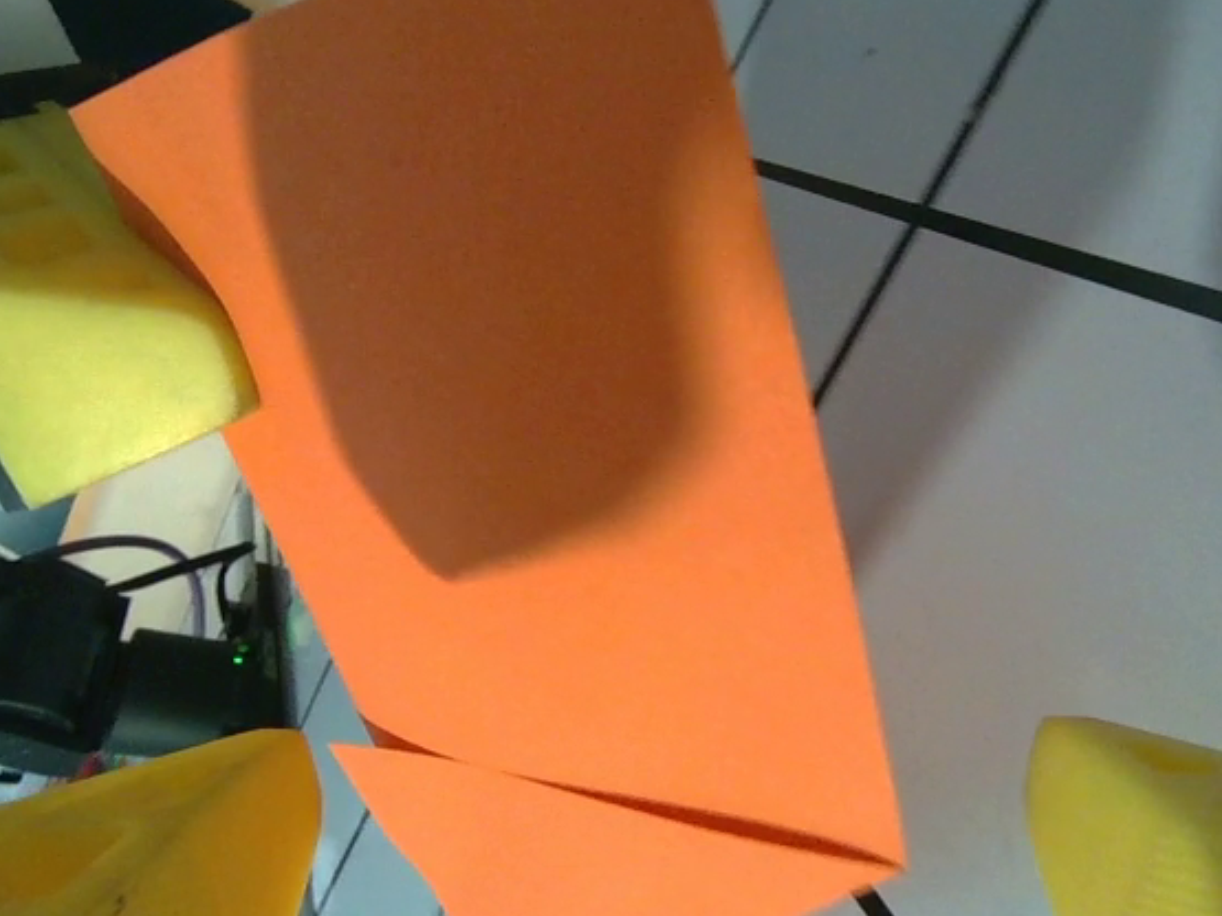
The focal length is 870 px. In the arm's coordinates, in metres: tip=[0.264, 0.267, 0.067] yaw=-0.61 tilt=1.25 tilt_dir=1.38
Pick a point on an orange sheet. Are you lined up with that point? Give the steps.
Orange sheet: at (454, 181)
Going straight down, the gripper lands at: (754, 786)
Gap right in the image ≈ 0.025 m (measured parallel to the ground, though from here the point appears left of the landing spot)
Gap up in the image ≈ 0.039 m
Image right, in the arm's axes = (cos(yaw), sin(yaw)) = (cos(-0.61), sin(-0.61)) = (0.820, -0.573)
Image up, in the arm's axes = (-sin(yaw), cos(yaw)) = (0.573, 0.820)
Move = gap right · image right + gap up · image up = 0.025 · (0.820, -0.573) + 0.039 · (0.573, 0.820) = (0.043, 0.018) m
Goal = tip + move = (0.264, 0.267) + (0.043, 0.018) = (0.307, 0.285) m
Distance to move = √(0.043² + 0.018²) = 0.047 m
Lined up (within 0.02 m)? 0.047 ≥ 0.02, so no
